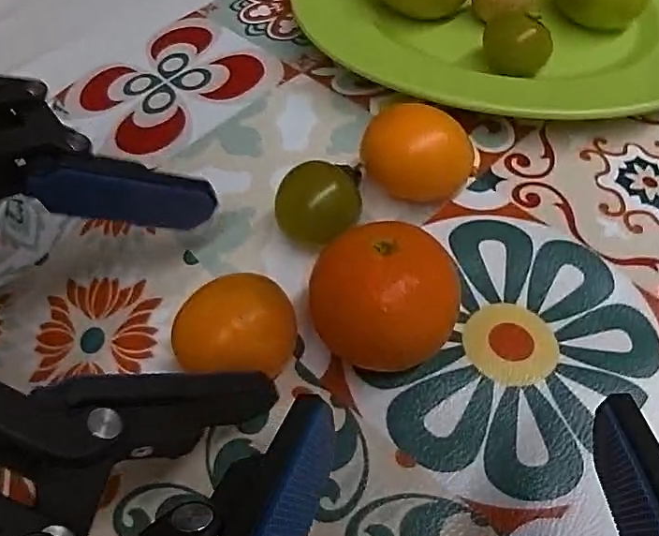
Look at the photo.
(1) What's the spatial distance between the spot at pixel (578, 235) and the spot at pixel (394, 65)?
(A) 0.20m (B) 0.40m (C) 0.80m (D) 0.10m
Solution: D
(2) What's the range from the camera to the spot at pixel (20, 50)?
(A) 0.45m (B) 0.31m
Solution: B
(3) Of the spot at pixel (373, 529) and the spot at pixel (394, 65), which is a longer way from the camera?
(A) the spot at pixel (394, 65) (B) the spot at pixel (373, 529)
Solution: A
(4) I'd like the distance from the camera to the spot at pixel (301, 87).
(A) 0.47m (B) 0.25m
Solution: B
